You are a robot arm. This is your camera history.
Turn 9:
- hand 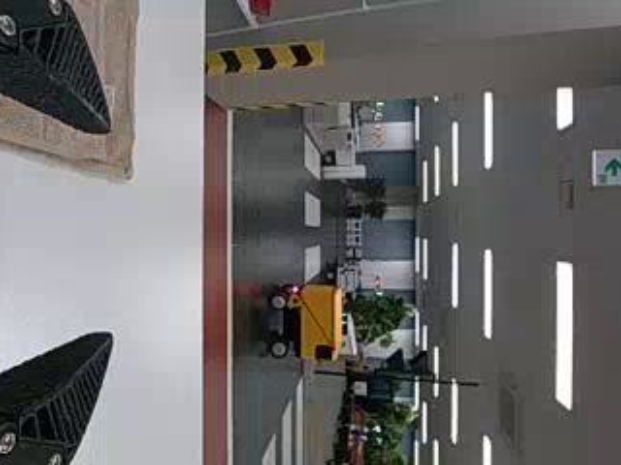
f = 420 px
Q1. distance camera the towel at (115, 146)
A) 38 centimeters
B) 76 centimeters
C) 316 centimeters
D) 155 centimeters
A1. A

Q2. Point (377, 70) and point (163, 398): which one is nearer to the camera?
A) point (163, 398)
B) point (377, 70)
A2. A

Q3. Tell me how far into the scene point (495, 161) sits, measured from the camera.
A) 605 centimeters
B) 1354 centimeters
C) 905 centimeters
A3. A

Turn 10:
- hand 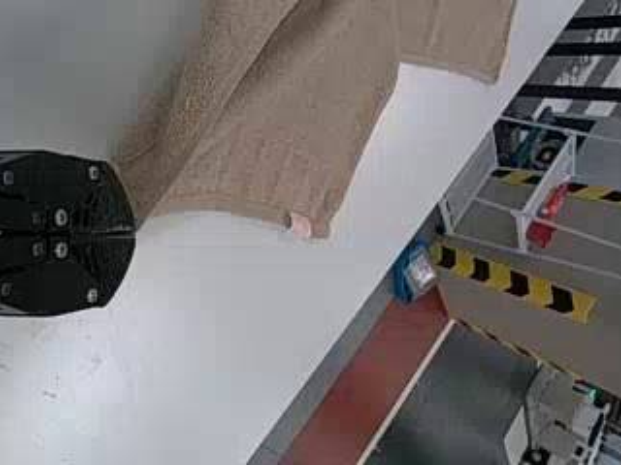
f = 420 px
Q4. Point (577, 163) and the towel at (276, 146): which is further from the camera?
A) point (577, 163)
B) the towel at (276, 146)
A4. A

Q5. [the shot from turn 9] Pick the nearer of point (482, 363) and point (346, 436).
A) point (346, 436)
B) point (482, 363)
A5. B

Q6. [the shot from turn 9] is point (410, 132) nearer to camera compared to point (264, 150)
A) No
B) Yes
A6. A

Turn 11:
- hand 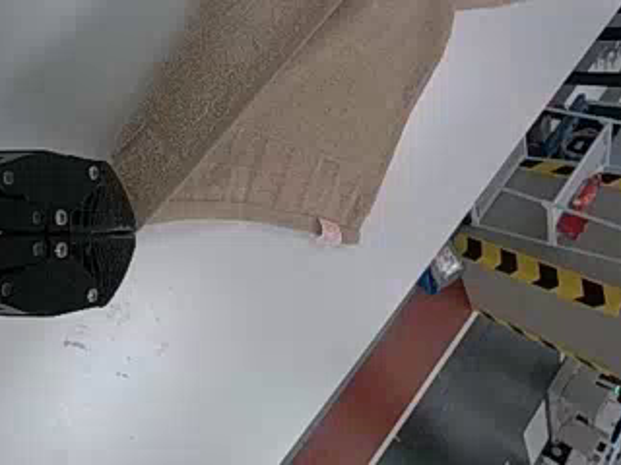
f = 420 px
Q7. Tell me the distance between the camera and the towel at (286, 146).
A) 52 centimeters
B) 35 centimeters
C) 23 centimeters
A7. B

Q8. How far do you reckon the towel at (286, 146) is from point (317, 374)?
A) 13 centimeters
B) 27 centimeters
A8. B

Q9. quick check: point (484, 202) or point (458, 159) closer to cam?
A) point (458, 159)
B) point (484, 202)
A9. A

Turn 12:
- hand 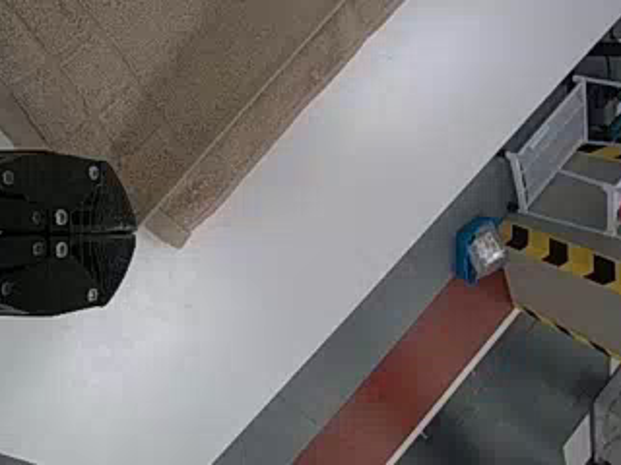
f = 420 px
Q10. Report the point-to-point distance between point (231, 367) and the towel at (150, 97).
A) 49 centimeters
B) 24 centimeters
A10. B

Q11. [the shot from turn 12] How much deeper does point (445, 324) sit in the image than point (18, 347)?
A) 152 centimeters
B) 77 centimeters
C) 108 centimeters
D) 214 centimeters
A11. D

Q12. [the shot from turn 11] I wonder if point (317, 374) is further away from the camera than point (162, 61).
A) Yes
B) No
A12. A

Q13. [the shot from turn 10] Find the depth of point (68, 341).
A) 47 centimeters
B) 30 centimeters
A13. B

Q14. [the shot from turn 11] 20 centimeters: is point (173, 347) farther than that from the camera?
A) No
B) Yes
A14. B

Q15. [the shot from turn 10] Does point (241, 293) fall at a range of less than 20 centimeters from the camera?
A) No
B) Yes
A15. A

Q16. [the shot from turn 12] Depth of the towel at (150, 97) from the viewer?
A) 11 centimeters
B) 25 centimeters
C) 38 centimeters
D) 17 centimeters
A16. B

